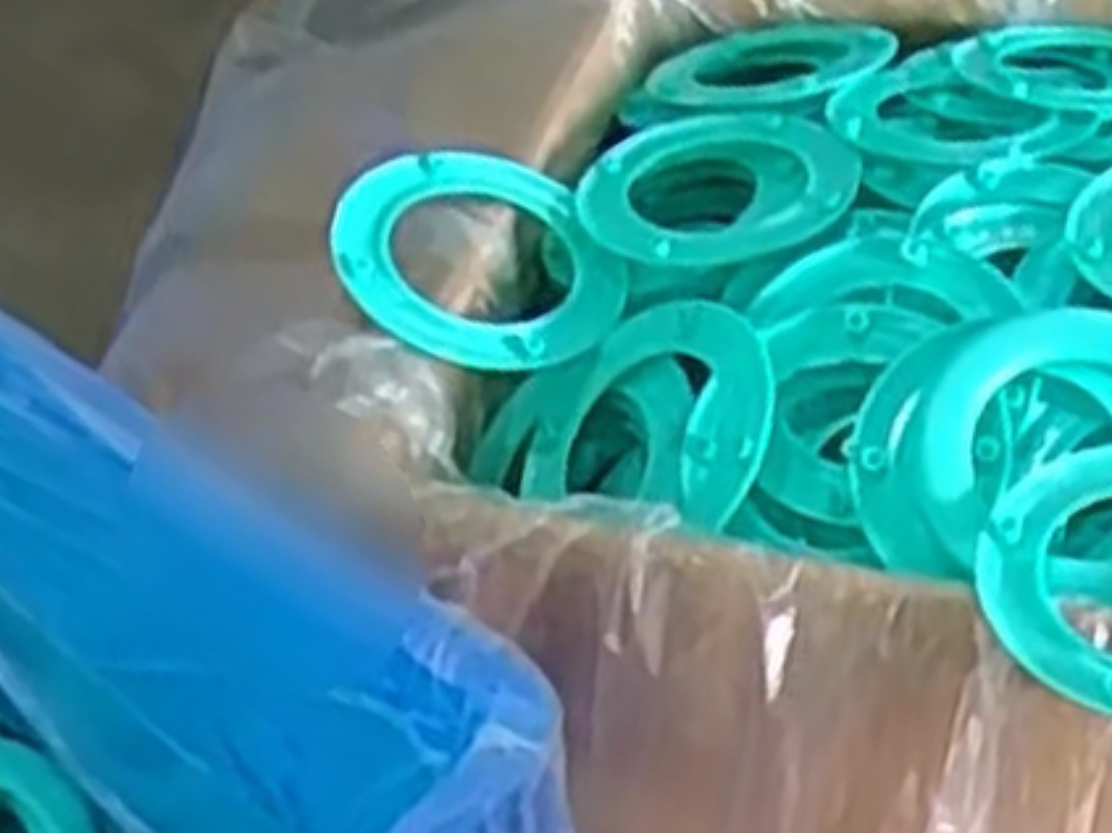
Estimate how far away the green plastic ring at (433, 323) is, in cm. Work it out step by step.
Opposite edges: (332, 264), (625, 264)
Physical size ≈ 10.6 cm
Size in pixels = 625 − 332 = 293 px
Focal length ≈ 2020 px
Depth = focal length × physical size ÷ size in pixels = 2020 × 10.6 ÷ 293 = 73.1 cm
